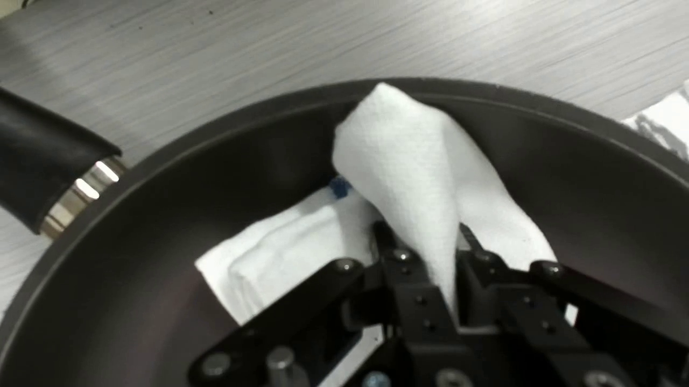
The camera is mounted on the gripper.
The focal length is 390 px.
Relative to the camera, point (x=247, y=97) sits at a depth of 0.176 metres.
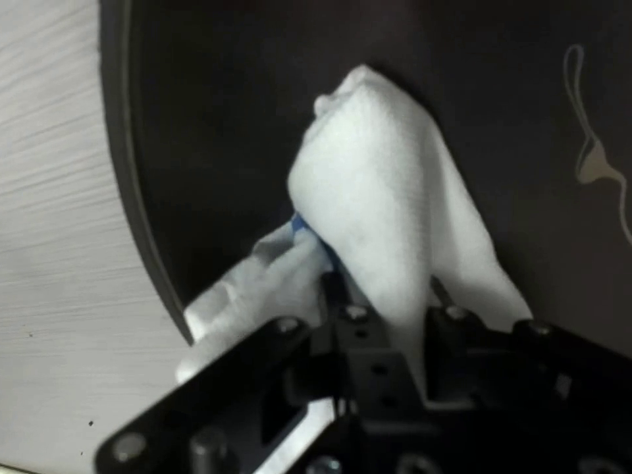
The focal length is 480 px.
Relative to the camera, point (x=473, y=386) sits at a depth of 0.105 metres.
